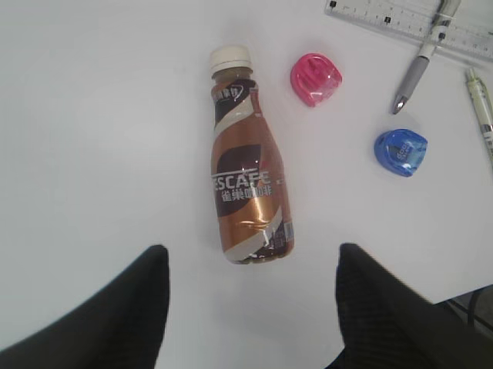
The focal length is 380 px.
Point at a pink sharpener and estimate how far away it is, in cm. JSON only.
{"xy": [316, 77], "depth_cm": 32.2}
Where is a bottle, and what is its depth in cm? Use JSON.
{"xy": [247, 169], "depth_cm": 27.4}
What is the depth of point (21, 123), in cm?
31.1
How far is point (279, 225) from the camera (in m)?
0.278
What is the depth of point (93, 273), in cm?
31.8
